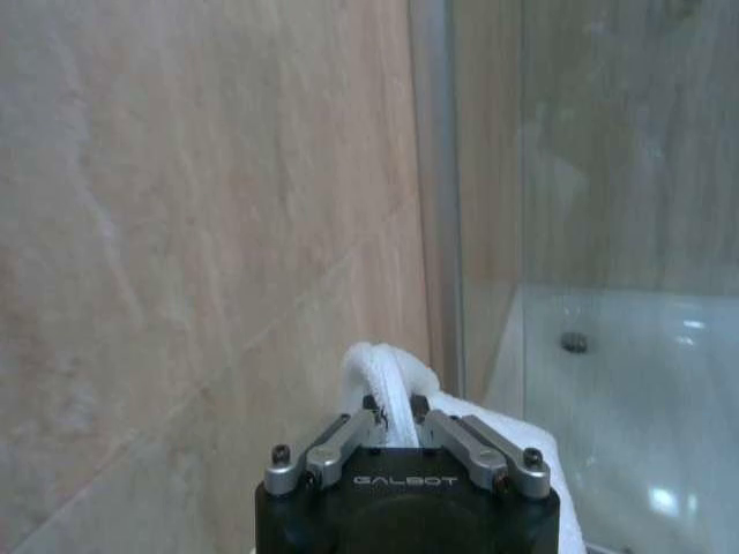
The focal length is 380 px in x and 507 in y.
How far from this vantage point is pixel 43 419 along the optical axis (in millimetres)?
142

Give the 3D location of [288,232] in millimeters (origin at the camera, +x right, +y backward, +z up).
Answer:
(-58, -249, 25)

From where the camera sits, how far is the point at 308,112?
258 millimetres

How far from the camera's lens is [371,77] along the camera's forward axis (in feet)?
1.06

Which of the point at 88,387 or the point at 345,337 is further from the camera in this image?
the point at 345,337

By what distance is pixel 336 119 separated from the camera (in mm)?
285

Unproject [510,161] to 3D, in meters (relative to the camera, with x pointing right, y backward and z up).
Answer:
(0.151, -0.421, 0.102)

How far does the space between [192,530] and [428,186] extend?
337 mm

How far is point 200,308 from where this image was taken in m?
0.20

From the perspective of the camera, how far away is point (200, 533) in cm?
20.5

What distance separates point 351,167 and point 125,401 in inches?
7.85

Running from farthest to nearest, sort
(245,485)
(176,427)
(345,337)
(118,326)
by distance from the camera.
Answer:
(345,337) → (245,485) → (176,427) → (118,326)

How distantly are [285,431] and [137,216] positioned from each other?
0.467 ft

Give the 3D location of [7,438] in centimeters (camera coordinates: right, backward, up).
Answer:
(-13.1, -13.4, -4.1)

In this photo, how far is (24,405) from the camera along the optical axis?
137mm

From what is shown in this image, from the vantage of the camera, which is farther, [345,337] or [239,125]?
[345,337]

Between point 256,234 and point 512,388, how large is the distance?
1.319ft

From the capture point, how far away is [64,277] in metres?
0.14

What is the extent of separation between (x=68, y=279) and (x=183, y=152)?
0.211ft

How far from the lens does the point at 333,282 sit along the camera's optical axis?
296mm

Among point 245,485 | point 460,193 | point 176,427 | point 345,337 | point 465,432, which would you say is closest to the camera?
point 465,432

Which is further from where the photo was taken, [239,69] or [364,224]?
[364,224]

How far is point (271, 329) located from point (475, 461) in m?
0.16
